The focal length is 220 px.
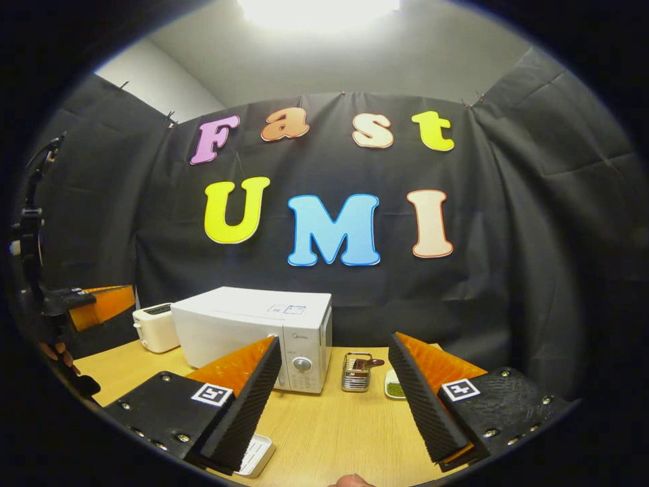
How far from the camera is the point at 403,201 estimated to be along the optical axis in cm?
79.7

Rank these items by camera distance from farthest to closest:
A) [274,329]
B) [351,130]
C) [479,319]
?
[351,130]
[479,319]
[274,329]

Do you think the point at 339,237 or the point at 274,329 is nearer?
the point at 274,329

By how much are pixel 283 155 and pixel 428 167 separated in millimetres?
634

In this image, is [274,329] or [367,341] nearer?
[274,329]

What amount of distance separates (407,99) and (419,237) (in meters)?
0.832

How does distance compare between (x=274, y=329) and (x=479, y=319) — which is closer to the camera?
(x=274, y=329)

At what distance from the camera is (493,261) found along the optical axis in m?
0.679

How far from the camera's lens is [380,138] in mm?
833

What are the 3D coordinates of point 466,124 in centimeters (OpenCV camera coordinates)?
(70.9, -69.7, 76.4)

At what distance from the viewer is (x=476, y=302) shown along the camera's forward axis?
2.257 feet

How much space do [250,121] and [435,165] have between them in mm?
938

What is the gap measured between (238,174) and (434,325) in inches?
44.12

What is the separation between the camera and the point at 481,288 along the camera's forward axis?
688mm

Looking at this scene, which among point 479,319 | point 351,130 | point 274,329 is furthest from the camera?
point 351,130

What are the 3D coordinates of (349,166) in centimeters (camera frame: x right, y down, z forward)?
(10.0, -36.4, 84.0)

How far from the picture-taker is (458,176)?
759 mm

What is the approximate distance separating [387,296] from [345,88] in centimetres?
234.8

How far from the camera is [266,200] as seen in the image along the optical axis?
86.9cm

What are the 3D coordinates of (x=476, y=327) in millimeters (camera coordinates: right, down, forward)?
(625, 392, 670)

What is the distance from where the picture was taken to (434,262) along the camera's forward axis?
2.477 ft

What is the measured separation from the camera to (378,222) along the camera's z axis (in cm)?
80.6

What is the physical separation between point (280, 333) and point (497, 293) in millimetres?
832
